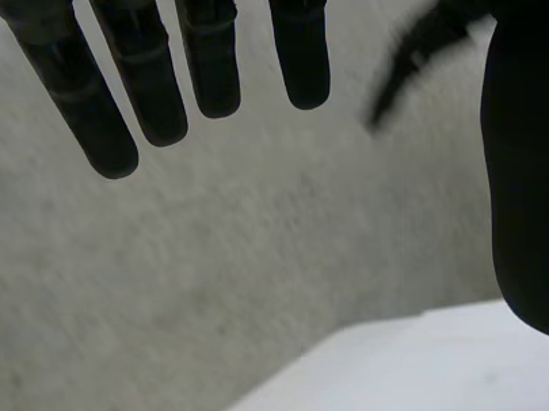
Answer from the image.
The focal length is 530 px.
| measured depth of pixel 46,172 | 27 in |
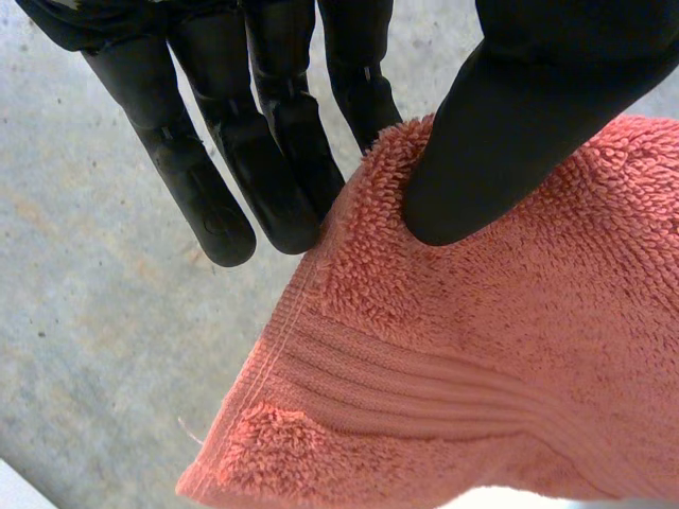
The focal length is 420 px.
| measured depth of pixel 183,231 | 22 in |
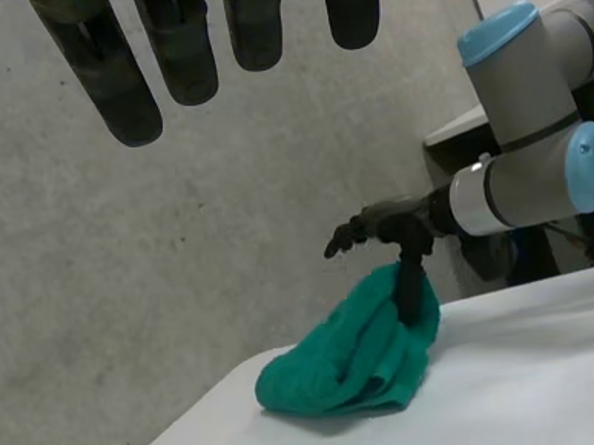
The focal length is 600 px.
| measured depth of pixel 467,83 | 87 in |
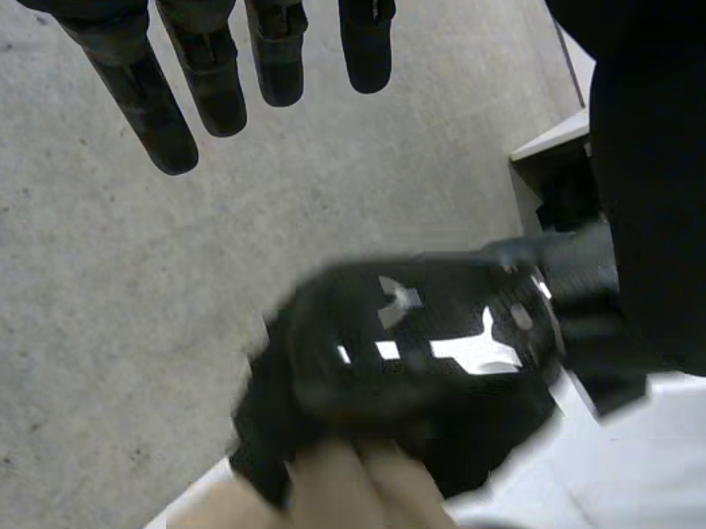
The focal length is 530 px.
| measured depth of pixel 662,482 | 13 in |
